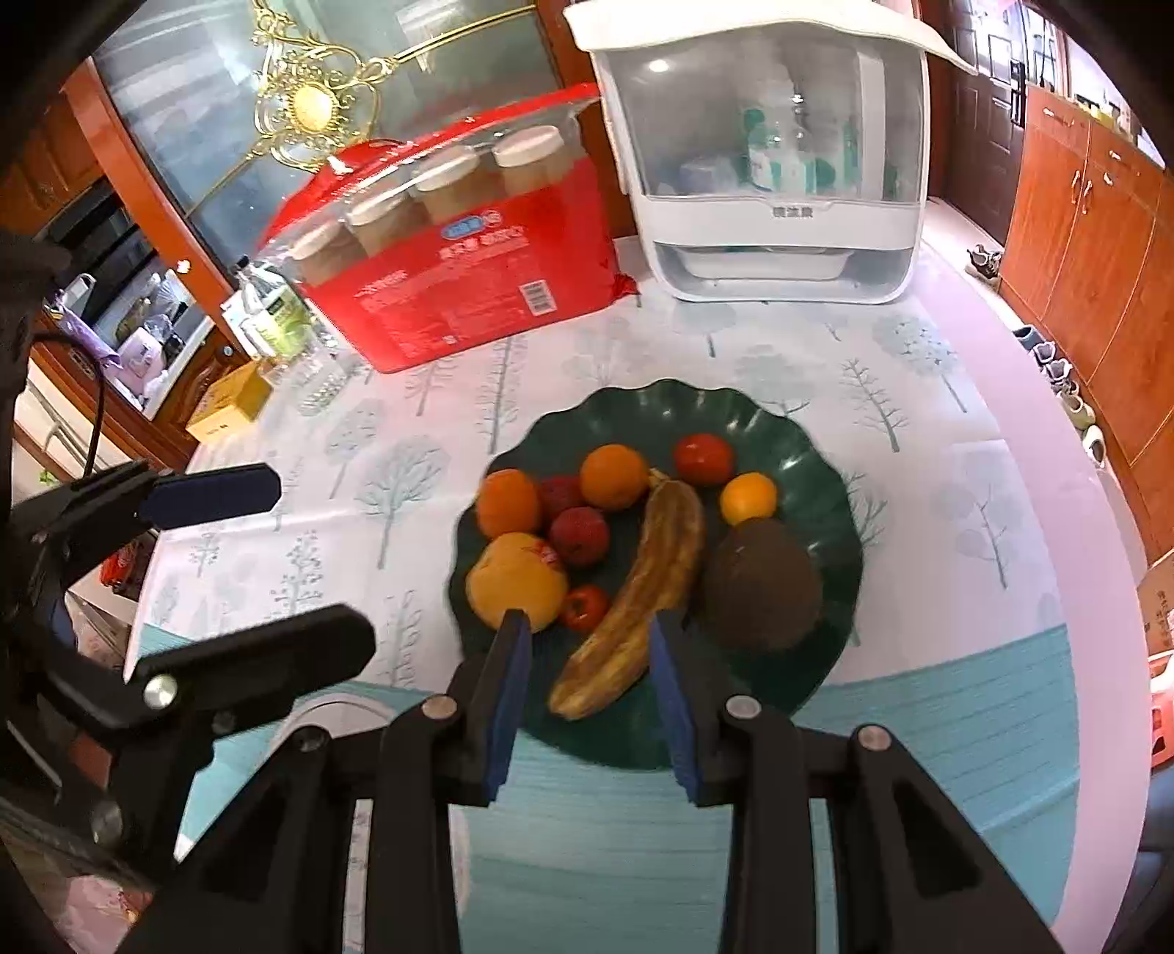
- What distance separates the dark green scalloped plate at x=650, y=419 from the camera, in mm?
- I'd say 298 mm.
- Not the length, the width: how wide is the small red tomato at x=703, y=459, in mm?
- 37 mm, roughly.
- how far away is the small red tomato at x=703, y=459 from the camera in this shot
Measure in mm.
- Depth: 260 mm.
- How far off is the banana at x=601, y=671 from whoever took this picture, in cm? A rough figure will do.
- Roughly 20 cm.
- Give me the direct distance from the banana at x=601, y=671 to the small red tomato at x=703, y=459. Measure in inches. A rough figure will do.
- I'd say 5 in.
